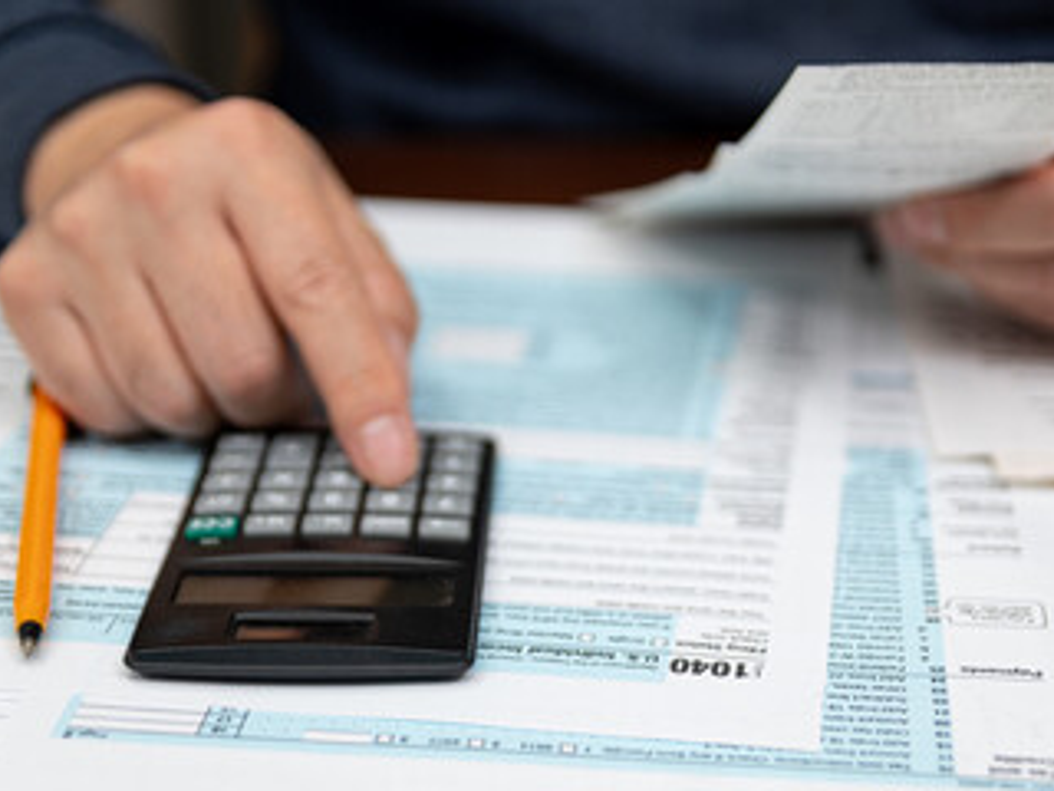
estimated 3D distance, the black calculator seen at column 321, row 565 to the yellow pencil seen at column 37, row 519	72 mm
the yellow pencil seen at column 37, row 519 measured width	7 mm
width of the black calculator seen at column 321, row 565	83 mm
